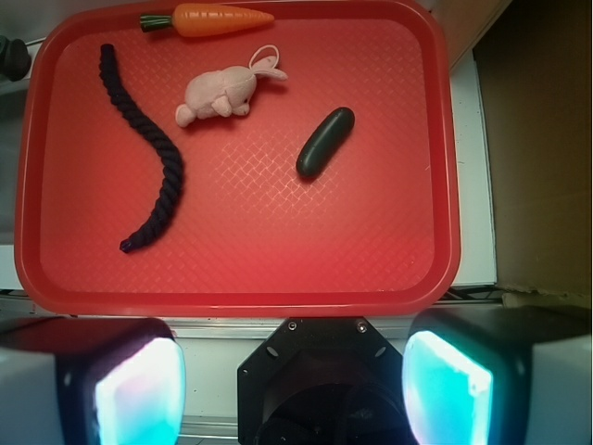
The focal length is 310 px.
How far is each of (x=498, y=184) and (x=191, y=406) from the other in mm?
360

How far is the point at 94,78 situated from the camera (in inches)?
12.04

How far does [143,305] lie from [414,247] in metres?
0.259

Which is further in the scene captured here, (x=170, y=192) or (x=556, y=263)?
(x=170, y=192)

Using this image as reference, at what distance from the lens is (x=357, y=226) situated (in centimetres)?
28.8

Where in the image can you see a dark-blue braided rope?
[170, 159]

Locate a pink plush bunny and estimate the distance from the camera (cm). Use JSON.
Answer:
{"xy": [223, 91], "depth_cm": 26.5}

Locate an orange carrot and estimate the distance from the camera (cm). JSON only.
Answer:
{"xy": [218, 19], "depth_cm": 29.1}

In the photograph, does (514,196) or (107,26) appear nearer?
(514,196)

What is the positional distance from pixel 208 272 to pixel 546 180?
294mm

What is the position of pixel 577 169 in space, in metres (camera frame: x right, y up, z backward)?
(0.204, 0.040, -0.190)

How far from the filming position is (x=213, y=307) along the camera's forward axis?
0.897 ft

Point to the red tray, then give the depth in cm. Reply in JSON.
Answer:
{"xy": [242, 269], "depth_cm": 28.8}

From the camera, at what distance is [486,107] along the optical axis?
0.955ft

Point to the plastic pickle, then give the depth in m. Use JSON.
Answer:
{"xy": [324, 141], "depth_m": 0.272}

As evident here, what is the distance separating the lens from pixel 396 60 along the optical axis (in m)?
0.300

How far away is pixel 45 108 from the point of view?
0.991ft

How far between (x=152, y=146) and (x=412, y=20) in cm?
29.1

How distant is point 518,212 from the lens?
0.253m

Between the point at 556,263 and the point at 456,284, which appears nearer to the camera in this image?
the point at 556,263

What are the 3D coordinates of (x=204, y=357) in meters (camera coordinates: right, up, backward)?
(-0.073, -0.123, -0.285)

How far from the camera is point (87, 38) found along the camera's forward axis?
1.015ft
